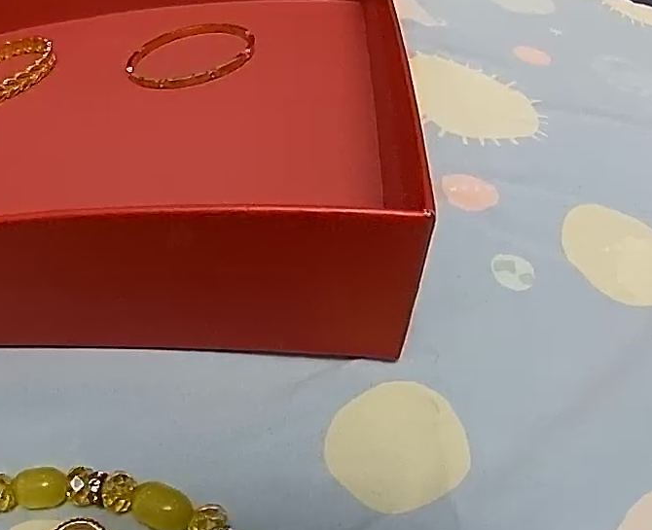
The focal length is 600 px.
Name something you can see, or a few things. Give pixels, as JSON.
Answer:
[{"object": "yellow-green bead bracelet", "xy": [41, 493]}]

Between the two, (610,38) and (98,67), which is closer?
(98,67)

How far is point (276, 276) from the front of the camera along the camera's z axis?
129mm

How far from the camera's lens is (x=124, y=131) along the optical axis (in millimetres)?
225

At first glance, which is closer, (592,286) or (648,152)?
(592,286)

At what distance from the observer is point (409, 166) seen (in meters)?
0.145

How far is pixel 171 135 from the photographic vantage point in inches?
8.70

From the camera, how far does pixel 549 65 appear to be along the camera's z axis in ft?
0.910

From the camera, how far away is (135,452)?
0.133 metres

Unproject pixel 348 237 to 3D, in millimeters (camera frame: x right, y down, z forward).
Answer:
(5, -5, 120)

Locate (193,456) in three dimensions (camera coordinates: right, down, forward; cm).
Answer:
(-3.1, 4.4, 13.3)

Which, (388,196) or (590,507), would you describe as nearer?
(590,507)

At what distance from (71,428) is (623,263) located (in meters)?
0.173

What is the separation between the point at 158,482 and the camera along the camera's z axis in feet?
0.418

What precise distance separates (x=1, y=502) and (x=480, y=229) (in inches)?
6.21

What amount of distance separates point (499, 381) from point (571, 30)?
0.259 meters

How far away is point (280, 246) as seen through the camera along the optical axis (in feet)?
0.403

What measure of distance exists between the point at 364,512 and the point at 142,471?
0.173 ft
